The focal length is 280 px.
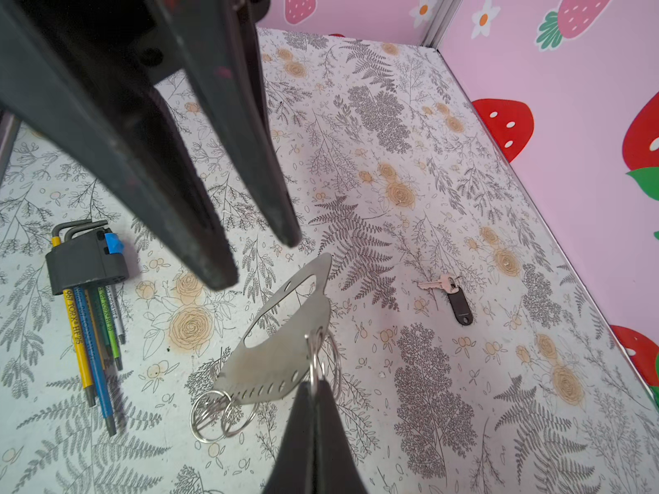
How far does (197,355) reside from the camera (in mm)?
253

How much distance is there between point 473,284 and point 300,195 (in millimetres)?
252

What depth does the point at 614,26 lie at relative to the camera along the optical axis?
39.5cm

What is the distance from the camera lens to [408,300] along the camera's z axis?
33.9 cm

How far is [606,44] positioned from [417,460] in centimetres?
56.2

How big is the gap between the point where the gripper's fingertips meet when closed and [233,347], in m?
0.20

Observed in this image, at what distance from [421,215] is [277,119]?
9.93 inches

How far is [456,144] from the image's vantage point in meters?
0.50

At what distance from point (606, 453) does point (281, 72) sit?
638 mm

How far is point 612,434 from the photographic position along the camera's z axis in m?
0.34

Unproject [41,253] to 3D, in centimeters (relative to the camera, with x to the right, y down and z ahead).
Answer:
(-28.2, 0.6, 25.4)

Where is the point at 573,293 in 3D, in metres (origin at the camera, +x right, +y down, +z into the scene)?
(0.344, 0.061, 0.414)

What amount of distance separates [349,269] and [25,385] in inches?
12.06

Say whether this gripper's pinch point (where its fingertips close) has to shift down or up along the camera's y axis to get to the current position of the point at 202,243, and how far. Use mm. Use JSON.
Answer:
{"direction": "up", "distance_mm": 49}

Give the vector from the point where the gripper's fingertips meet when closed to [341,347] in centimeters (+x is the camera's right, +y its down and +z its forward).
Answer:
(1.8, 5.0, 19.8)

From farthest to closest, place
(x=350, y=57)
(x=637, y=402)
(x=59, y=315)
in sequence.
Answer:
(x=350, y=57)
(x=637, y=402)
(x=59, y=315)

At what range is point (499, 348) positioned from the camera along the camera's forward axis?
34.4 centimetres

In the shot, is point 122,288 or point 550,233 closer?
point 122,288

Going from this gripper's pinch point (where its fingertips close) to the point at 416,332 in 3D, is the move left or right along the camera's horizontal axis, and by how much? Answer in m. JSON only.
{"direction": "right", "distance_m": 0.104}

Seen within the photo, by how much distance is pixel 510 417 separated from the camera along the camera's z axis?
311 mm

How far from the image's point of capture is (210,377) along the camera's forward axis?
0.817 feet

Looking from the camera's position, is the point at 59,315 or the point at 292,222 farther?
the point at 59,315

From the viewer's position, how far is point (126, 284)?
0.860 feet

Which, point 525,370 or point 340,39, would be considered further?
point 340,39

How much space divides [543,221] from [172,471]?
0.58 m

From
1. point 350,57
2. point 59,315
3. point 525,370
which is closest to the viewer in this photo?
point 59,315

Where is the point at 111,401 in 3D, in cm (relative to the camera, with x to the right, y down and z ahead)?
(-18.2, 12.0, 22.2)
